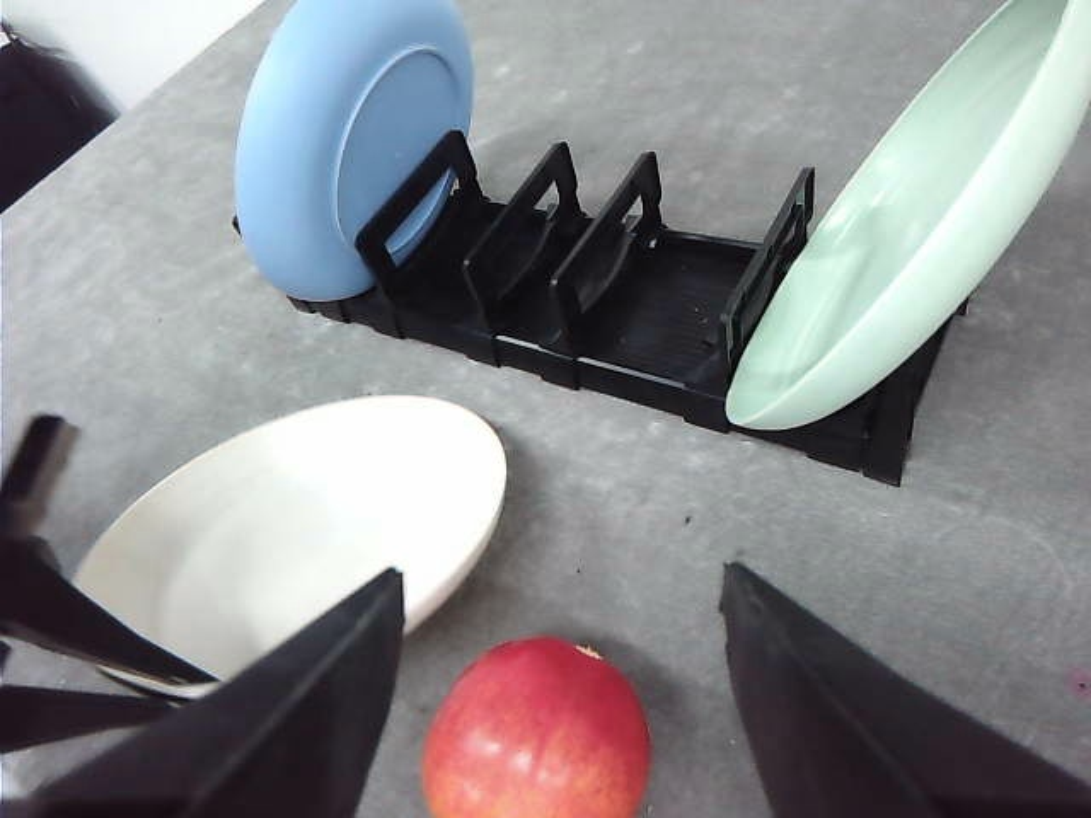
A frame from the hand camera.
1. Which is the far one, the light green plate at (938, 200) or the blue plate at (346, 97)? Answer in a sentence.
Between the light green plate at (938, 200) and the blue plate at (346, 97), the one lying at greater depth is the blue plate.
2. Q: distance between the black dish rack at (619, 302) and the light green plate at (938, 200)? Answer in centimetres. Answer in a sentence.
From the black dish rack at (619, 302) to the light green plate at (938, 200) it is 17.5 cm.
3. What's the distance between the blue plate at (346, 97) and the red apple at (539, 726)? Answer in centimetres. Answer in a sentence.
The actual distance between the blue plate at (346, 97) and the red apple at (539, 726) is close to 30.5 cm.
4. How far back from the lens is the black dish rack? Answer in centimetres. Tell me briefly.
The black dish rack sits 44.4 cm from the camera.
